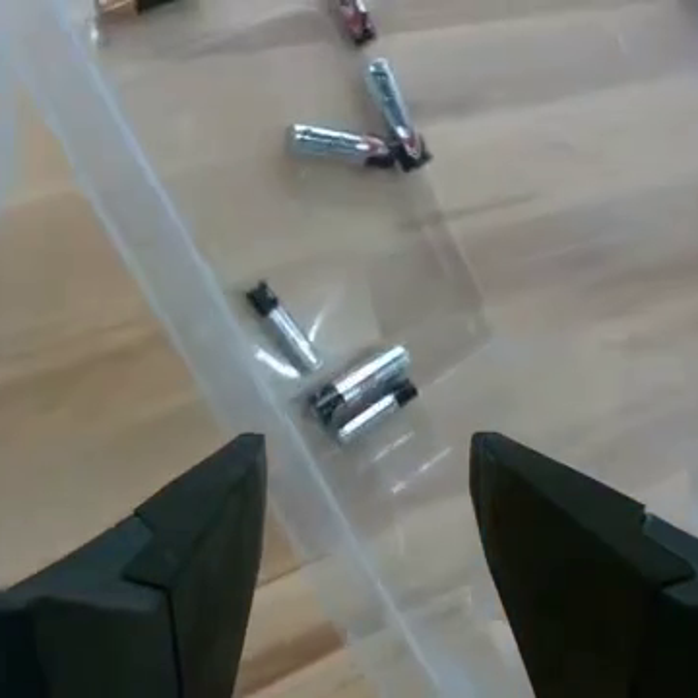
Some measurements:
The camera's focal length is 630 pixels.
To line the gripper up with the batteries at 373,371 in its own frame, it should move 1 inch to the right and 2 inches down.
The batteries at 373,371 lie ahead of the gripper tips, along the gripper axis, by 7 inches.
